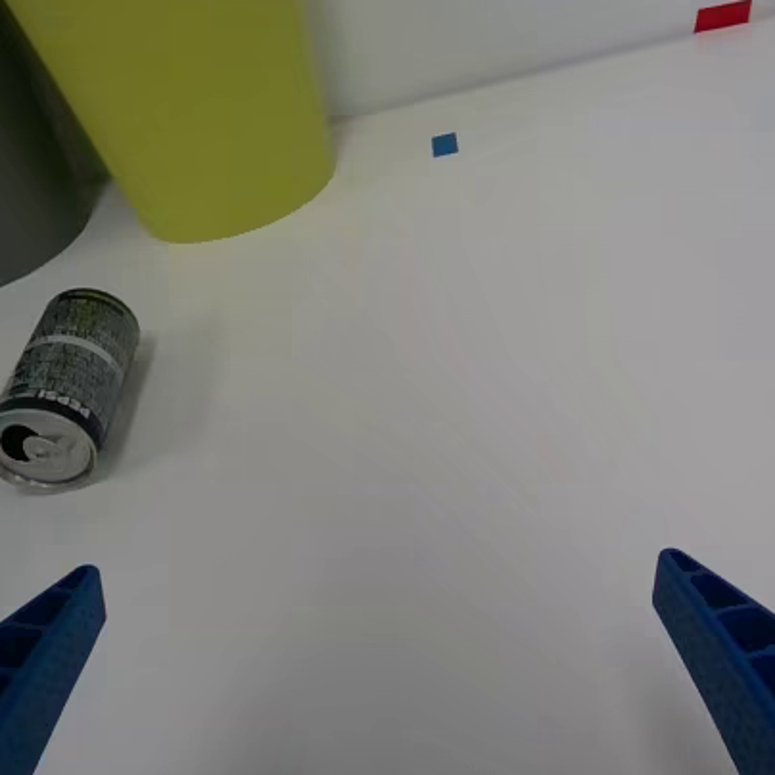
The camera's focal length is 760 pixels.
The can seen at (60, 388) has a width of 5.2 cm.
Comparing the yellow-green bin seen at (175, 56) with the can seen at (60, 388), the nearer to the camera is the can.
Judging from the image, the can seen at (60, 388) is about 11.1 cm long.
